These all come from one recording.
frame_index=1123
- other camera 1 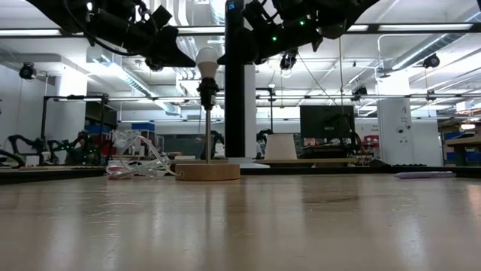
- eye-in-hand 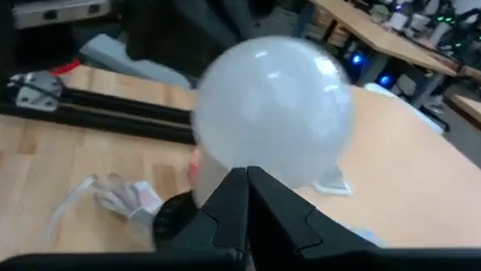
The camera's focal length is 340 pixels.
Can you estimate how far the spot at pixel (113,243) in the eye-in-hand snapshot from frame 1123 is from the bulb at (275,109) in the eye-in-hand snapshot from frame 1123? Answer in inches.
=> About 11.9 inches.
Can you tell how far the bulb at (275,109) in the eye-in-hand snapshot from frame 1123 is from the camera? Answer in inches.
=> About 5.6 inches.
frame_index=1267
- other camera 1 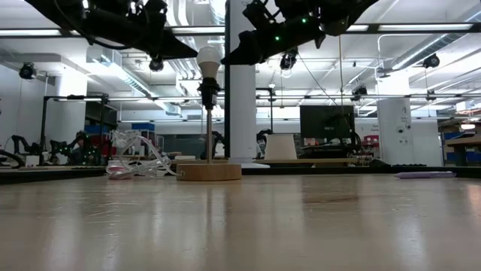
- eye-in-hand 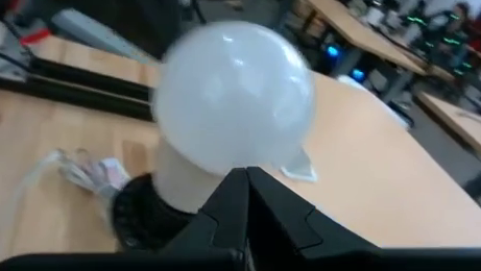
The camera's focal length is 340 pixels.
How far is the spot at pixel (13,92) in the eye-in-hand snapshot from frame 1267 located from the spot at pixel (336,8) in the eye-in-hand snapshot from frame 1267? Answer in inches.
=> About 122.2 inches.
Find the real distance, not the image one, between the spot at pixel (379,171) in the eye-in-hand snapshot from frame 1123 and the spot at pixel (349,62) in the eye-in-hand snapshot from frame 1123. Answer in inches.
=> About 106.5 inches.
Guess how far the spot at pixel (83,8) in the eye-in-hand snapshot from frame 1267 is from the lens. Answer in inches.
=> About 6.2 inches.
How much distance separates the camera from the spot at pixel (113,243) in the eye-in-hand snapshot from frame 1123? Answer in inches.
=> About 14.5 inches.
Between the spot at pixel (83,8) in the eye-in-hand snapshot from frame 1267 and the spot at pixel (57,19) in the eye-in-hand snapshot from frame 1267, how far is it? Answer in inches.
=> About 24.5 inches.
